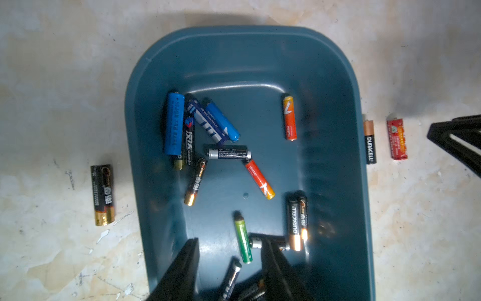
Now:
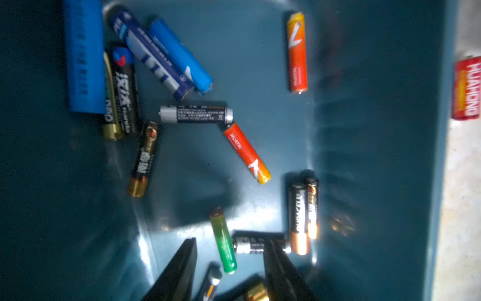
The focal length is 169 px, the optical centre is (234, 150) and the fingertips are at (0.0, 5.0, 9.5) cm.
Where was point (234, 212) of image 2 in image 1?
[250, 219]
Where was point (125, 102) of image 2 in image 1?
[189, 147]
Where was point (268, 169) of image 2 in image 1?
[273, 189]
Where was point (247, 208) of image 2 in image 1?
[259, 216]
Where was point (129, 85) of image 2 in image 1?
[192, 138]
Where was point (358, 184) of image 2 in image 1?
[333, 201]
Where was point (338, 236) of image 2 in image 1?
[322, 238]
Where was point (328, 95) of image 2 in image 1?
[309, 142]
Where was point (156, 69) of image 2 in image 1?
[209, 129]
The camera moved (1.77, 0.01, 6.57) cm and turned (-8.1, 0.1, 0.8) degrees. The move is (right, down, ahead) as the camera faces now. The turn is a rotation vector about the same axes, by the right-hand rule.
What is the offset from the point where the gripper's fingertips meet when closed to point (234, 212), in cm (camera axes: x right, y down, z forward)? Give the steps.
Same point in image 1: (250, 219)
Lens distortion: small, but non-square pixels can throw off triangulation
Depth by eye: about 12.2 cm
Right of the camera: about 0.0 cm
Down from the camera: about 4.2 cm
Offset = (right, down, depth) - fingertips = (0.0, 4.2, 12.2) - (0.0, 5.0, 9.5) = (0.0, -0.8, 2.7) cm
Between the fingers? no
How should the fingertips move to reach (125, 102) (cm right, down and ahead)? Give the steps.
Same point in image 1: (189, 147)
Lens distortion: small
With the camera's turn undone = (189, 147) rotated by (8.1, -0.1, -0.8) degrees = (188, 124)
Parallax in x = 188 - 125 = 63 px
Pixels from centre = 188 - 234 = -46 px
Depth = (focal length * move right - pixels from centre * move ahead) / parallax = (169 * 1.77 - (-46) * 6.57) / 63 = (299.13 - (-302.22)) / 63 = 601.35 / 63 = 9.5 cm
Right of the camera = (x - centre x) * depth / focal length = (125 - 234) * 9.5 / 169 = -6.1 cm
Down from the camera = (y - centre y) * depth / focal length = (102 - 150) * 9.5 / 169 = -2.7 cm
Offset = (right, down, depth) - fingertips = (-6.1, -2.7, 9.5) - (0.0, 5.0, 9.5) = (-6.1, -7.7, 0.0) cm
Between the fingers? no
